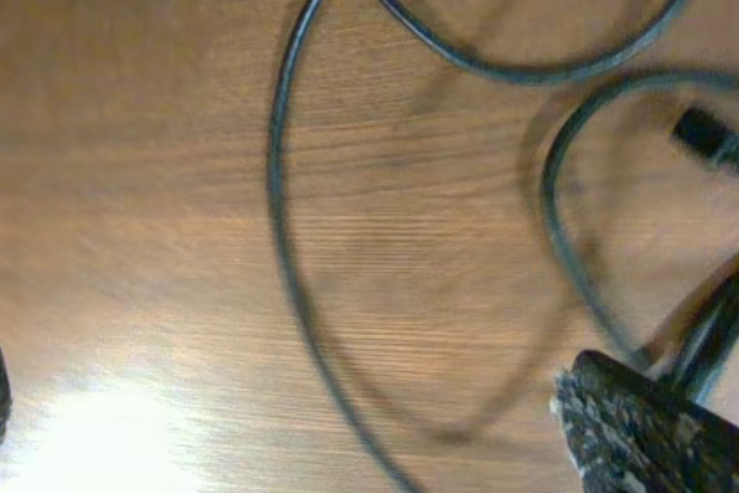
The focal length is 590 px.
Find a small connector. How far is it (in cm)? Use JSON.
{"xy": [711, 139], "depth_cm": 21.5}
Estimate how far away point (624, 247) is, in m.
0.226
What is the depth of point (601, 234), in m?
0.229
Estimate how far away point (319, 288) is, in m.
0.261
